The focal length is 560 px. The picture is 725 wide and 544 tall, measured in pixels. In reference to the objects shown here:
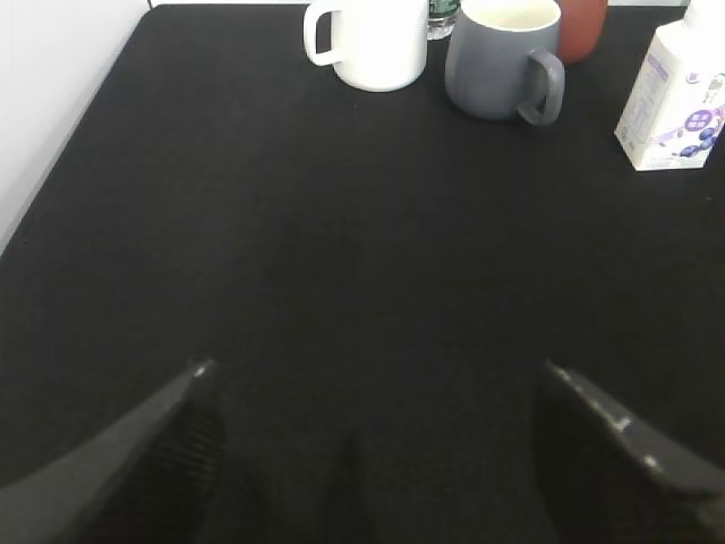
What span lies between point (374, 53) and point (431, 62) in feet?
0.274

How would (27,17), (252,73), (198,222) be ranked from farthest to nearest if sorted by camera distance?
(252,73), (27,17), (198,222)

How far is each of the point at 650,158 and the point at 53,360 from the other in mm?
431

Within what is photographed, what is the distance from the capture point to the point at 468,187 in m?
0.421

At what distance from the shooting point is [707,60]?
1.242 feet

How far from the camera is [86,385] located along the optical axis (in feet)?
1.023

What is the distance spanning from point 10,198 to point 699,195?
0.533 metres

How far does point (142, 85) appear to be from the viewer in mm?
512

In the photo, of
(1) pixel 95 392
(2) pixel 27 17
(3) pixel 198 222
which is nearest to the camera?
(1) pixel 95 392

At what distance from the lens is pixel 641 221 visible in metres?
0.396

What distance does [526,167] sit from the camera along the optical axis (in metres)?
0.437

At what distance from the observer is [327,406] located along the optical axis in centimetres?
30.3

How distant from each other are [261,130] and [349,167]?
88 mm

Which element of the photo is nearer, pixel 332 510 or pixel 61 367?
pixel 332 510

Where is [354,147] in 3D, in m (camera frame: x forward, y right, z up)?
(0.453, -0.007, 0.086)

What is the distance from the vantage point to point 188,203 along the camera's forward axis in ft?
1.341

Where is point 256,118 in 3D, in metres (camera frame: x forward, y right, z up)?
(0.480, -0.091, 0.116)

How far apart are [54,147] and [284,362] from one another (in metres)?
0.324

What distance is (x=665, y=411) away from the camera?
0.988ft

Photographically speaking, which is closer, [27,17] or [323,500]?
[323,500]

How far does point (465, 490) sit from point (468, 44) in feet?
1.085

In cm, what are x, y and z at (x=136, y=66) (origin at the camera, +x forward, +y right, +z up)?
(53.4, -21.5, 17.8)

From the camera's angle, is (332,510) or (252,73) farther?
(252,73)
